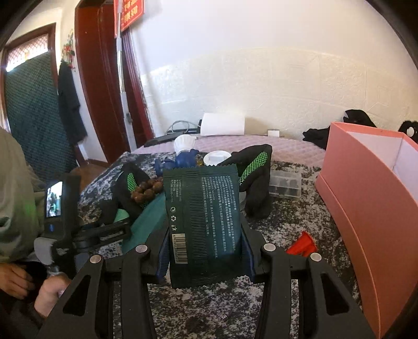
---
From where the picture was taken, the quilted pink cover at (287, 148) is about 39.6 cm away.
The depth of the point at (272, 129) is 51.2 cm.
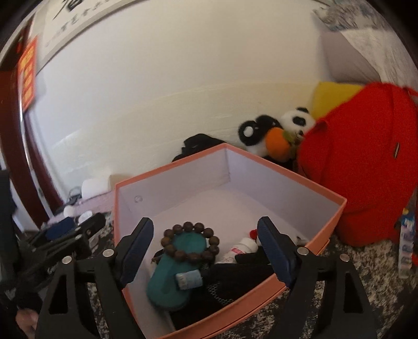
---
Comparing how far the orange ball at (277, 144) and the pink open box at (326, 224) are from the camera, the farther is the orange ball.
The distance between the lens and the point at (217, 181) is 46.2 cm.
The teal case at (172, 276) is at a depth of 20.0 cm.
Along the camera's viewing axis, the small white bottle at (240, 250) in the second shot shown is 23.9 cm out.
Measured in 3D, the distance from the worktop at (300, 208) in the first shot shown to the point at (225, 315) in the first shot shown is 19.1 cm.
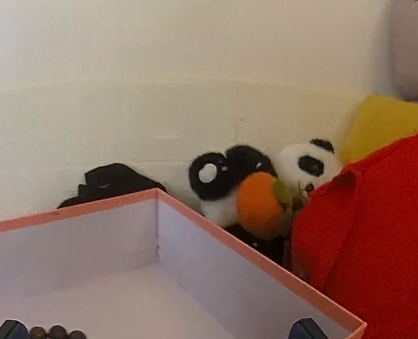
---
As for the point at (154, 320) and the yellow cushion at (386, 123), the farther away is the yellow cushion at (386, 123).
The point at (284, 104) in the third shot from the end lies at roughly 46.9 cm from the camera.
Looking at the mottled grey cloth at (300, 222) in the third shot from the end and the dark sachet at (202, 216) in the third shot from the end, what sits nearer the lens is the dark sachet.
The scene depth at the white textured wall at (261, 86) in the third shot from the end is 47.9 cm.
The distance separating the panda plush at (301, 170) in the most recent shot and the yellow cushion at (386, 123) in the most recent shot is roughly 23.3 cm.
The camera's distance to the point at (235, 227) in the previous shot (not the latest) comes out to 33.3 cm.
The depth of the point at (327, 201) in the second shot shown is 19.2 cm.
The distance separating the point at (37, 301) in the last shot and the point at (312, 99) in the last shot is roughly 63.7 cm.
